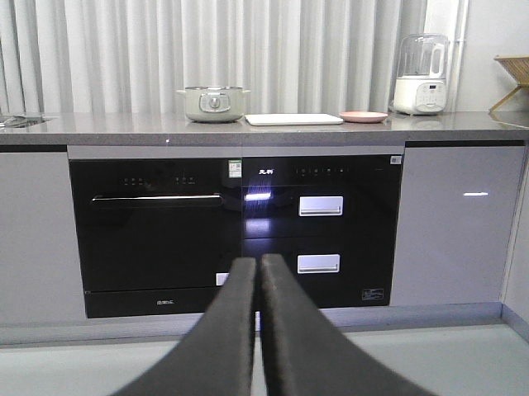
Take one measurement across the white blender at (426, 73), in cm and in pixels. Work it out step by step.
Physical size ≈ 21.0 cm
Opposite edges: (398, 73), (445, 74)
Apparent size = √((445 - 398)² + (74 - 73)²) = 47 px
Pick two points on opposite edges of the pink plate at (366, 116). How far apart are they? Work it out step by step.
Physical size ≈ 18.1 cm
Opposite edges: (340, 116), (387, 116)
Apparent size = 387 - 340 = 47 px
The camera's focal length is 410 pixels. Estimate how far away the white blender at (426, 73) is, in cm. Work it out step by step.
Depth = focal length · physical size / apparent size = 410 · 21.0 / 47 = 183.2 cm
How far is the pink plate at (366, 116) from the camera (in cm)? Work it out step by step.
Depth = focal length · physical size / apparent size = 410 · 18.1 / 47 = 157.9 cm
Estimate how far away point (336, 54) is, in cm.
199.6
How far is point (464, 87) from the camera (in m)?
2.055
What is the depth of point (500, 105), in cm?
206.6
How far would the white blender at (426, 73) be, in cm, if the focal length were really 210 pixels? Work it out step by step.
Depth = focal length · physical size / apparent size = 210 · 21.0 / 47 = 93.8 cm
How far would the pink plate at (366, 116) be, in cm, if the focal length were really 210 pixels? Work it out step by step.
Depth = focal length · physical size / apparent size = 210 · 18.1 / 47 = 80.9 cm
